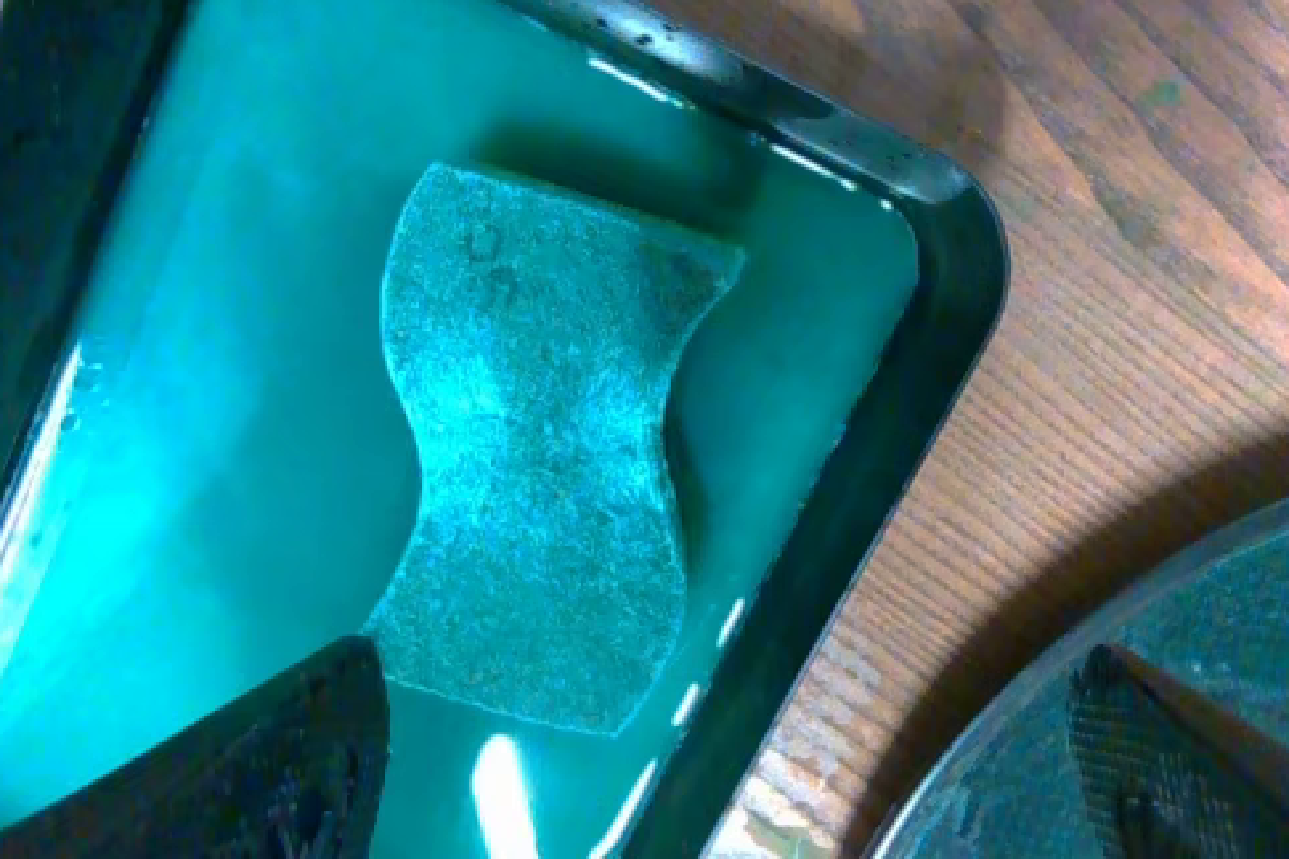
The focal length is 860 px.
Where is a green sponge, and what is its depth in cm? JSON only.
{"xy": [542, 473], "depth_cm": 18.3}
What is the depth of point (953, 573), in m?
0.220
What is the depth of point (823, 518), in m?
0.202
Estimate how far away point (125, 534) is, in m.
0.205
